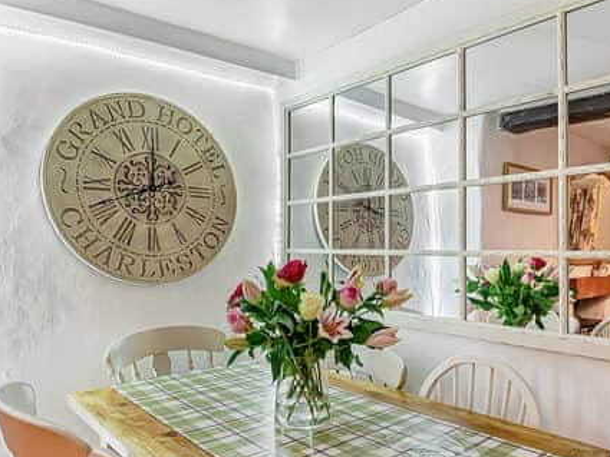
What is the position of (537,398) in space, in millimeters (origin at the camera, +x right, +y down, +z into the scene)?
(723, 531, 1403)

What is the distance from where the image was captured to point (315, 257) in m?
2.42

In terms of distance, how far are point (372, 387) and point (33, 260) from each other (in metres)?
1.41

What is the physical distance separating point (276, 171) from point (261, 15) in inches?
31.7

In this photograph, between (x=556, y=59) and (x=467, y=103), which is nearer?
(x=556, y=59)

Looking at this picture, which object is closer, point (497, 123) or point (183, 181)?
point (497, 123)

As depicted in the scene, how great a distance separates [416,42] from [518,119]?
0.59 metres

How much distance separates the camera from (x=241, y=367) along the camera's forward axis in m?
1.97

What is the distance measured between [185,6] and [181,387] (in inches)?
60.8

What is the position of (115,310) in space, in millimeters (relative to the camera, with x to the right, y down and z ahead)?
(-821, 360, 2085)

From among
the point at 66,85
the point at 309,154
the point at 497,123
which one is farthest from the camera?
the point at 309,154

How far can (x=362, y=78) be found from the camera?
2135 mm

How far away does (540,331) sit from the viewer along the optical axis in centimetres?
141

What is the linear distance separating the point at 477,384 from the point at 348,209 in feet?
3.25

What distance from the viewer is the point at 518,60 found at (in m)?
1.55

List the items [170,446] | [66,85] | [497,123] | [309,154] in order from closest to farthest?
[170,446]
[497,123]
[66,85]
[309,154]

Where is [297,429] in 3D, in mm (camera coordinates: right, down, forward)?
(-18, 556, 1278)

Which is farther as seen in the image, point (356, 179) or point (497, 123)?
point (356, 179)

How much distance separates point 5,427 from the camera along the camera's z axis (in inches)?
38.6

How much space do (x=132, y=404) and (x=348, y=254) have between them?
1.12m

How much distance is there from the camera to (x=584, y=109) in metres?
1.37

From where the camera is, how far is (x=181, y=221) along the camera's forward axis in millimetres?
2253

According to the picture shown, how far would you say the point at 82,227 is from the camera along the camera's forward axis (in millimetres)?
2004
